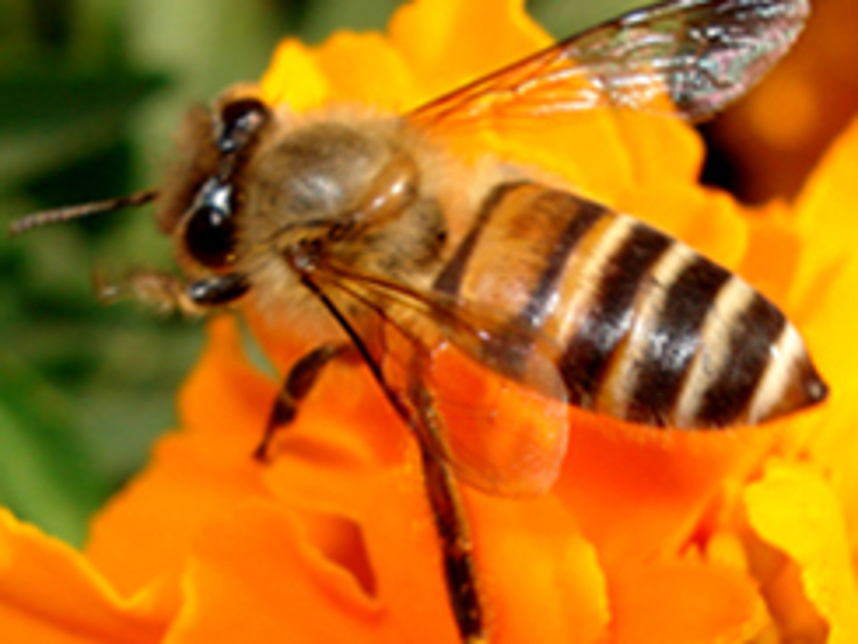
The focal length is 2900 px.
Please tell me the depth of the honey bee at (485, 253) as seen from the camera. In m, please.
about 0.050 meters
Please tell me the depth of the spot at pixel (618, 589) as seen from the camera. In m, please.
about 0.048 meters
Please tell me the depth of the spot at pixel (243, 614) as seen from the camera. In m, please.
about 0.047 meters
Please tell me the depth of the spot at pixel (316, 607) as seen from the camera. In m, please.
about 0.048 meters
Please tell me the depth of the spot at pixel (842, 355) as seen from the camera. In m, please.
about 0.051 meters
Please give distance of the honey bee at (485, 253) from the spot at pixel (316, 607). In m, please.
about 0.007 meters
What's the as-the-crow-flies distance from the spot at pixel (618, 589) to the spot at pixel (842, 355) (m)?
about 0.006 meters
